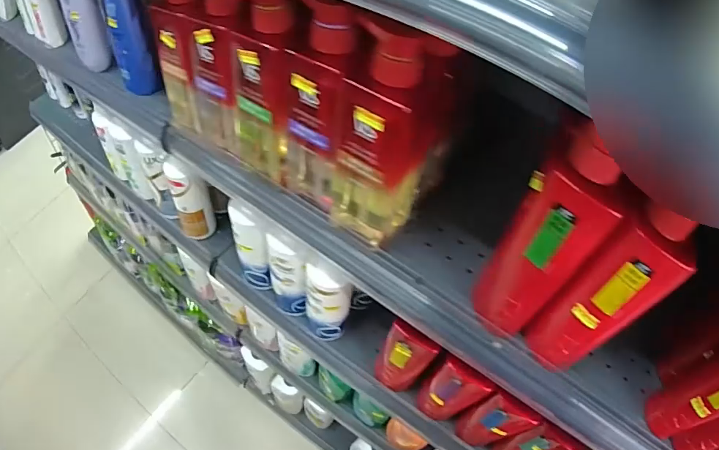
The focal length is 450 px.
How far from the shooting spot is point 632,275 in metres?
0.255

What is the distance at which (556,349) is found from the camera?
358 millimetres

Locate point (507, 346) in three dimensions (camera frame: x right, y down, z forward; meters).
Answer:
(0.137, 0.109, 0.386)

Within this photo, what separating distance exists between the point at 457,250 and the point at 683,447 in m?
0.317

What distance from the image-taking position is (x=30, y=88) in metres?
1.174

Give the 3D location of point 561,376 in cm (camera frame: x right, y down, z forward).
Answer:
(19.0, 13.7, 37.2)

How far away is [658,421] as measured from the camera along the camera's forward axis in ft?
1.090

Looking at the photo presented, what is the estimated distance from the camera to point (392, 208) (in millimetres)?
417

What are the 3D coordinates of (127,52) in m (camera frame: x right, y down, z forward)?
(-0.298, -0.232, 0.500)

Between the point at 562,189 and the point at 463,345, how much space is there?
205 millimetres

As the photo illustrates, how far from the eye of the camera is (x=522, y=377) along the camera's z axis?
0.391 meters

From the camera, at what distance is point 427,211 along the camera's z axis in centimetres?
47.4

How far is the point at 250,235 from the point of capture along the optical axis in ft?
2.111

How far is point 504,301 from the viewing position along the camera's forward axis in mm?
370
